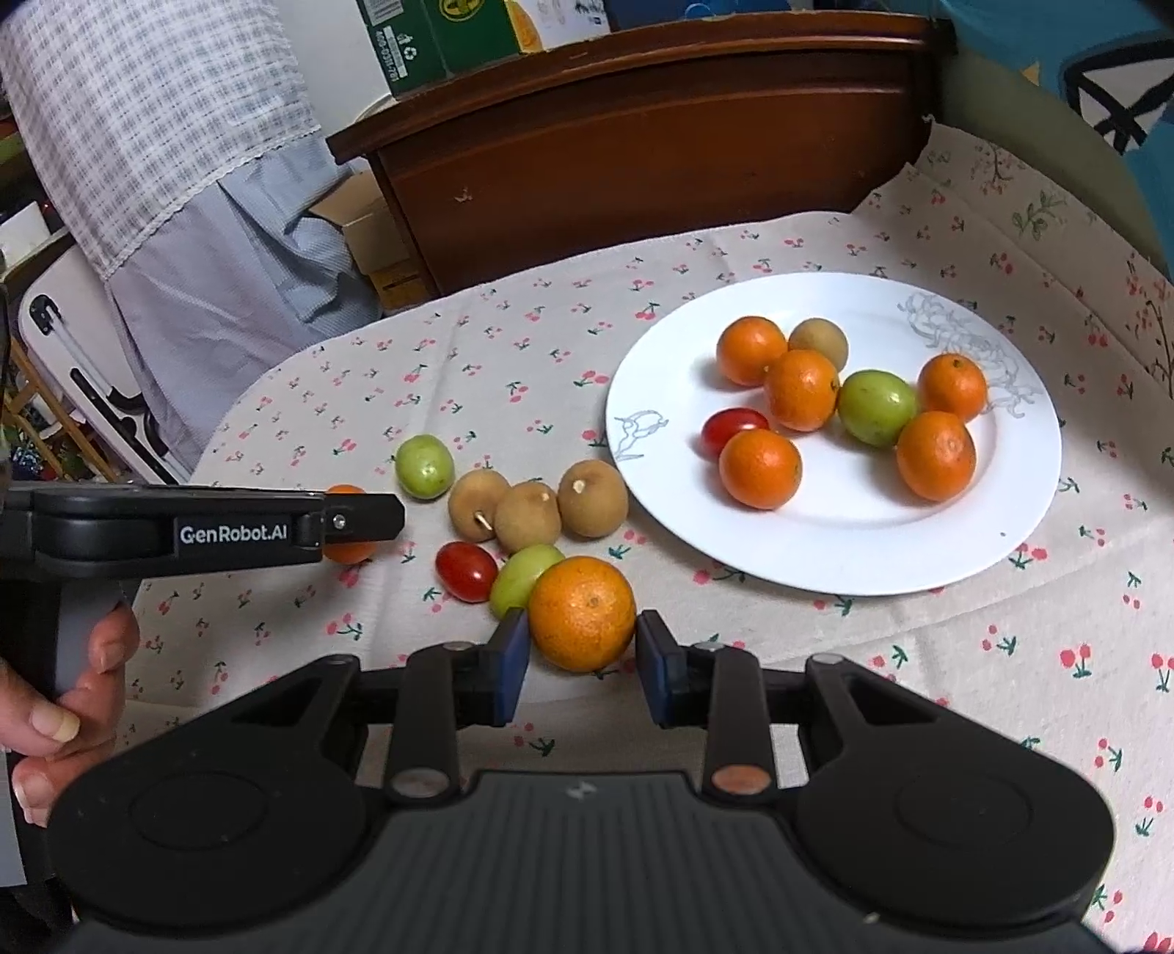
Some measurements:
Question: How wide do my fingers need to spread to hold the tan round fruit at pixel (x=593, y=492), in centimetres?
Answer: 2.6

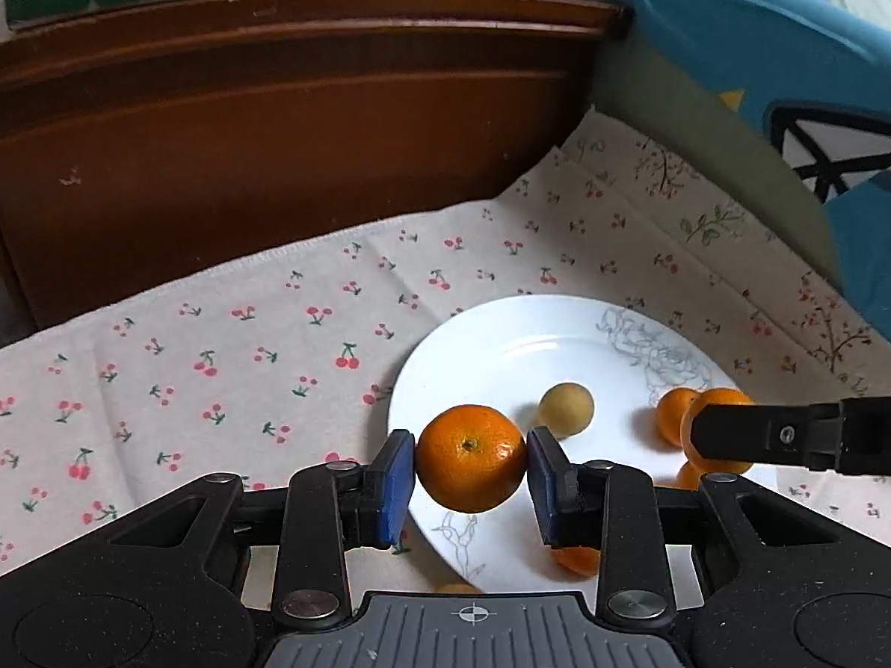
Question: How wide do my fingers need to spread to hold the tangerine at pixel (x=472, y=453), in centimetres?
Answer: 2.9

